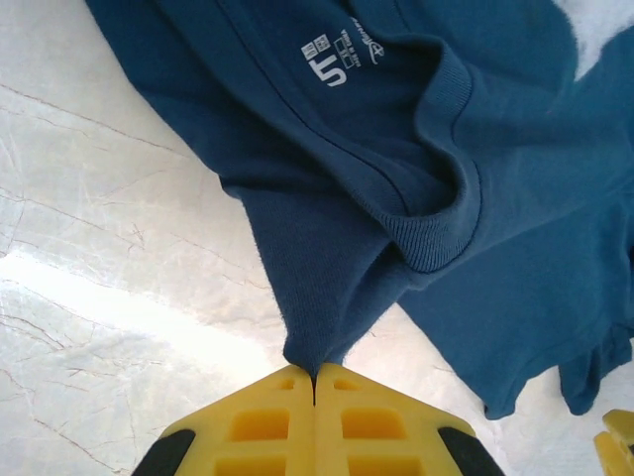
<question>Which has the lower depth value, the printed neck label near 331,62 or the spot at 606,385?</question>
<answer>printed neck label near 331,62</answer>
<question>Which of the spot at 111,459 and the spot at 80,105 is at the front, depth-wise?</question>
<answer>spot at 80,105</answer>
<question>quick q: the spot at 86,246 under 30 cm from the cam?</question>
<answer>yes</answer>
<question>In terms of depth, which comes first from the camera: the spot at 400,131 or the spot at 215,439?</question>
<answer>spot at 215,439</answer>
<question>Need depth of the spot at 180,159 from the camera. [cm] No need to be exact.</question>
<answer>16</answer>
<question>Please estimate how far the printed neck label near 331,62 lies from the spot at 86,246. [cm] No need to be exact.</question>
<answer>13</answer>
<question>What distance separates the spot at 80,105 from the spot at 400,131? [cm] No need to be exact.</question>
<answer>13</answer>
